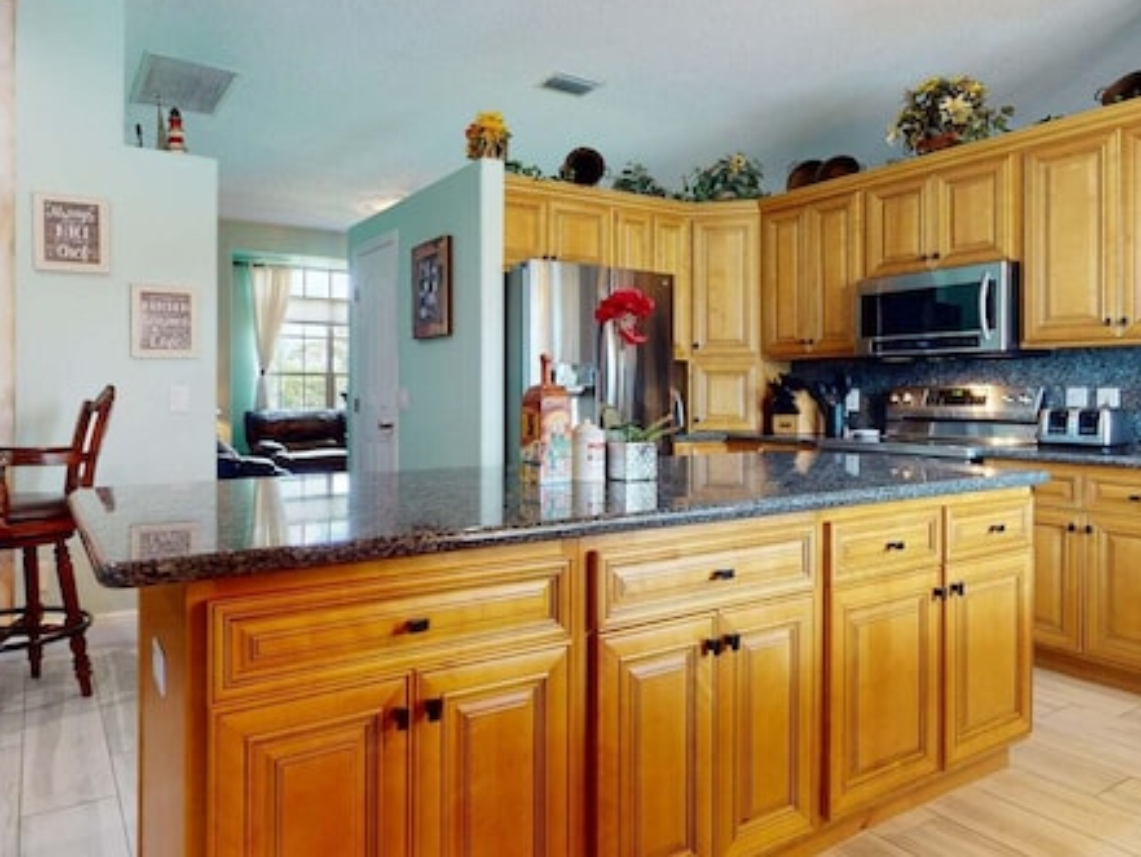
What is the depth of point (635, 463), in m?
1.96
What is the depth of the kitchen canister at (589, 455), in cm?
192.8
